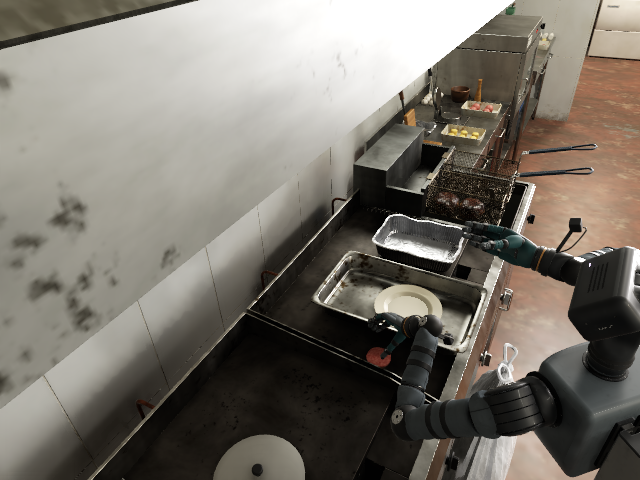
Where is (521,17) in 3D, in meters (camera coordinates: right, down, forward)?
(1.578, -1.743, 3.701)

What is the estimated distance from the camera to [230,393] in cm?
138.5

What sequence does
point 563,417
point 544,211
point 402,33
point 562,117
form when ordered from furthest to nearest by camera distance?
point 562,117 > point 544,211 > point 563,417 > point 402,33

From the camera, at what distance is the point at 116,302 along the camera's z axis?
311 mm

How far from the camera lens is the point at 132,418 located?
163.2cm

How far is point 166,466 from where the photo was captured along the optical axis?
1211 mm

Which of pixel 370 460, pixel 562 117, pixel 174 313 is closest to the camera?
pixel 370 460

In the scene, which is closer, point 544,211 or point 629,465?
point 629,465

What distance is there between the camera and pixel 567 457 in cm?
90.5

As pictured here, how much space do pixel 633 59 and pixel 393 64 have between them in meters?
8.288

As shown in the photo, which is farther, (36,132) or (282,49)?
(282,49)

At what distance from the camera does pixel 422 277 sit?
1.706m

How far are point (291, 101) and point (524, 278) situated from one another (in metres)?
3.093

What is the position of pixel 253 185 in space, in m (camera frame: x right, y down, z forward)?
(-0.058, -0.047, 0.411)

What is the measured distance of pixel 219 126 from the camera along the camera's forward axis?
1.160 ft

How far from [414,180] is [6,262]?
2.259 meters

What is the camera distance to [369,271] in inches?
71.18

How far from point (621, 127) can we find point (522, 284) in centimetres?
314.6

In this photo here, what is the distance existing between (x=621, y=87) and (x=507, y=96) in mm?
3799

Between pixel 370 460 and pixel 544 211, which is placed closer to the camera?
pixel 370 460

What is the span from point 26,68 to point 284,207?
198.4 centimetres

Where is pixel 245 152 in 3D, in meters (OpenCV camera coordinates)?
(-0.061, -0.072, 0.389)

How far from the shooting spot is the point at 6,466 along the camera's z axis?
4.067 feet
